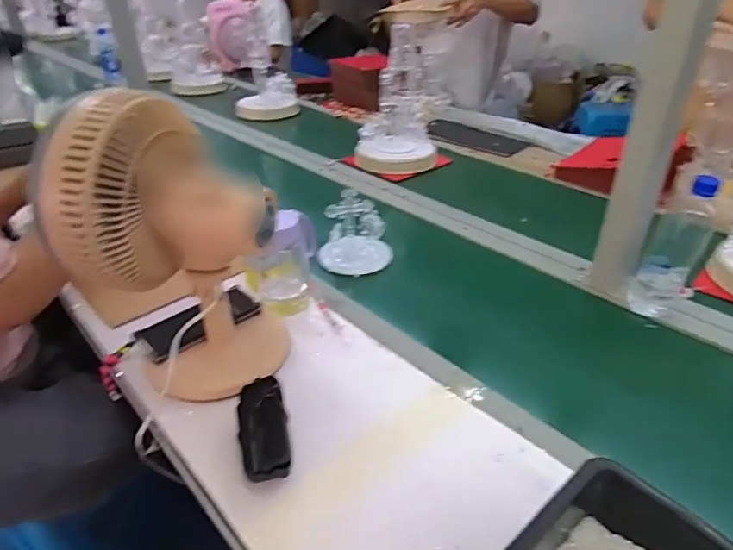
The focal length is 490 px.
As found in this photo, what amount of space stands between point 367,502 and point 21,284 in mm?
573

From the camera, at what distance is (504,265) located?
0.896m

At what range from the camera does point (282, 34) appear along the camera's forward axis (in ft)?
8.283

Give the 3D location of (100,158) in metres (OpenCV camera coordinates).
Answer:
(-0.256, -0.113, 0.477)

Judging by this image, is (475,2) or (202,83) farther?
(202,83)

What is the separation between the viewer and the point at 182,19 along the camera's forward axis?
197.2 centimetres

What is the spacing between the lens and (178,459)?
0.555 m

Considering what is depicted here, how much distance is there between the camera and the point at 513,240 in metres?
0.971

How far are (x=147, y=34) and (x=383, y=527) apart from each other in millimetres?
2396

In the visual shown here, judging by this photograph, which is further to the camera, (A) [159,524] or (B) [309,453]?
(A) [159,524]

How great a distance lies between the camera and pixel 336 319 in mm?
754

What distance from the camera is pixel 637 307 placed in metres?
0.763

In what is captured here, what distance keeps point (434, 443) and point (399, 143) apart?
0.945 m

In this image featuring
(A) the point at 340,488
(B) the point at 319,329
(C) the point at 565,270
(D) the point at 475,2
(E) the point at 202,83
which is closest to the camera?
(A) the point at 340,488

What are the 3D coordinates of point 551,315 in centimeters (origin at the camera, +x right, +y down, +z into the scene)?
(32.2, 7.0, 86.2)

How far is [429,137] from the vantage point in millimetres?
1355

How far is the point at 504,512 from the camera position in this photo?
477 millimetres

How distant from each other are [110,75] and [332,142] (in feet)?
3.947

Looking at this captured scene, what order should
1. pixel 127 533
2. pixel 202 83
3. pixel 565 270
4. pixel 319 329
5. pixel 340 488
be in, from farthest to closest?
1. pixel 202 83
2. pixel 127 533
3. pixel 565 270
4. pixel 319 329
5. pixel 340 488

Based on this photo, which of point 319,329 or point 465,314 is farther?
point 465,314

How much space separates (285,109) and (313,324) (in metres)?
1.219

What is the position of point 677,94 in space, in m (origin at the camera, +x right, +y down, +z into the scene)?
(0.392, -0.228, 0.624)

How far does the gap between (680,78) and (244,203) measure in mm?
554
